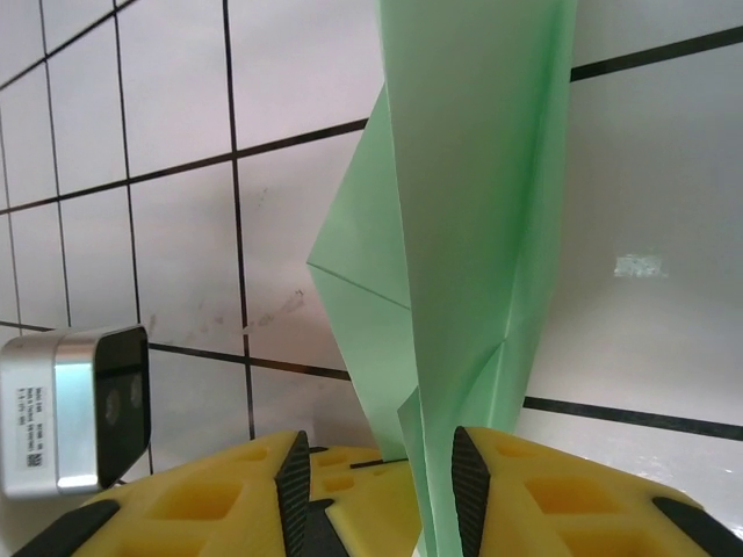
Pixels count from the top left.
Measured from the fingertips, the paper plane seen at column 476, row 174 is 8.8 cm away.
